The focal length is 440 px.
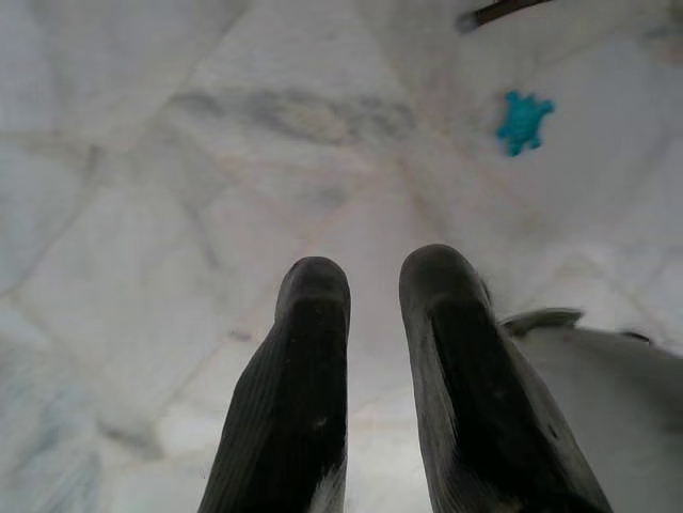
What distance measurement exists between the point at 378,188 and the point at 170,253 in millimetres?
345

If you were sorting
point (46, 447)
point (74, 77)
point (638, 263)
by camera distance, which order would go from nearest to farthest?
point (638, 263) < point (46, 447) < point (74, 77)

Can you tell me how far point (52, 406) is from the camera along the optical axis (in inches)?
27.69

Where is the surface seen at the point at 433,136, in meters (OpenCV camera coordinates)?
(0.136, -0.182, 0.654)

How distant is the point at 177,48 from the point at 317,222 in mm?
393

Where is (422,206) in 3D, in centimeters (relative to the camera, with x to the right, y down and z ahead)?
(11.8, -7.5, 65.4)

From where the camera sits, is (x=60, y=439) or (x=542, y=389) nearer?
(x=542, y=389)

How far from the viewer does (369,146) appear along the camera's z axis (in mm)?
663

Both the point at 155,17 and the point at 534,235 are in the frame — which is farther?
the point at 155,17

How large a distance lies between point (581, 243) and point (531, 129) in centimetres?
18.2

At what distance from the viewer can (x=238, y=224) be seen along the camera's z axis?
2.225 ft

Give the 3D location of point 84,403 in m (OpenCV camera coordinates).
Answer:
(-0.421, 0.239, 0.699)

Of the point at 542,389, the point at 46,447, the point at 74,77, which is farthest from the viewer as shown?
the point at 74,77

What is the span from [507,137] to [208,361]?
1.871 ft

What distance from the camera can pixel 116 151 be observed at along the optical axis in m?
0.728

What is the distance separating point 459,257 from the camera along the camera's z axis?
0.096m

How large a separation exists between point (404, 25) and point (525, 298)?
45.4cm

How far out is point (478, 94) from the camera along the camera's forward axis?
650mm

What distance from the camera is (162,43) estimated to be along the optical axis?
2.457 feet

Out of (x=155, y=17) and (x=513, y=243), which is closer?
(x=513, y=243)

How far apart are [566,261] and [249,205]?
0.487 m

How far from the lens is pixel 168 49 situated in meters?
0.740

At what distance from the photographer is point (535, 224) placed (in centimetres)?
64.1
